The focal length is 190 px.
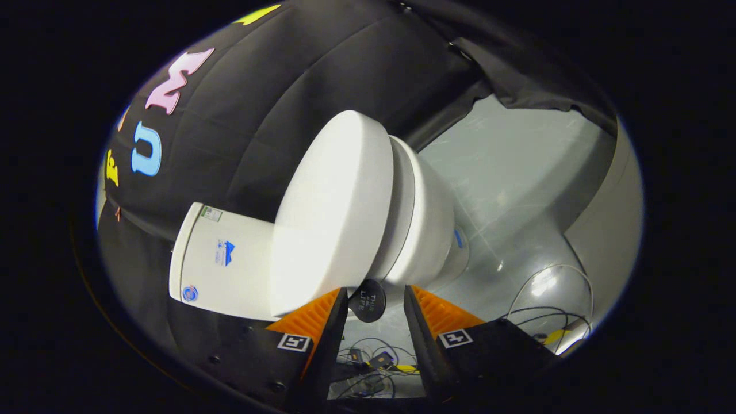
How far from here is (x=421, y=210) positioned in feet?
0.588

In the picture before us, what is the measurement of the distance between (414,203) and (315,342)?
156 millimetres

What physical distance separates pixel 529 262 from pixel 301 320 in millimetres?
513

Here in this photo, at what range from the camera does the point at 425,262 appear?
0.201 m

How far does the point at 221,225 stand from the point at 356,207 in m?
0.508

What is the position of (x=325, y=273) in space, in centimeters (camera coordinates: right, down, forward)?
(-3.9, 5.5, 14.1)

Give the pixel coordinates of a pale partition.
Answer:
(621, 218)

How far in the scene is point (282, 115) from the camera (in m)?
0.502

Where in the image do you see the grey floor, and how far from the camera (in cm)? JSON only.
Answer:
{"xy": [506, 172], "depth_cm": 45.5}

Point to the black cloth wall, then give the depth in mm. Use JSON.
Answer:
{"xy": [259, 115], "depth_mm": 467}

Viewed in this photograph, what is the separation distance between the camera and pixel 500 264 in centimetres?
40.1

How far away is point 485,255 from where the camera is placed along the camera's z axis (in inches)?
17.42

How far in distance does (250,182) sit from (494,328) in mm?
858

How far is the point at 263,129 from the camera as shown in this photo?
20.23 inches

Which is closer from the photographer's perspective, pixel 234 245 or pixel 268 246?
pixel 234 245

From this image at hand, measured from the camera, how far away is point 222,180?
0.598m

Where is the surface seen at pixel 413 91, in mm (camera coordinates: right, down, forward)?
(148, -524, 545)

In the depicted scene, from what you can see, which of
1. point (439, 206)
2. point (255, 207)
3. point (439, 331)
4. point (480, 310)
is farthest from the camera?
point (255, 207)

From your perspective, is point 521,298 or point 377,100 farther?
point 377,100

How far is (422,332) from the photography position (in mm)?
80
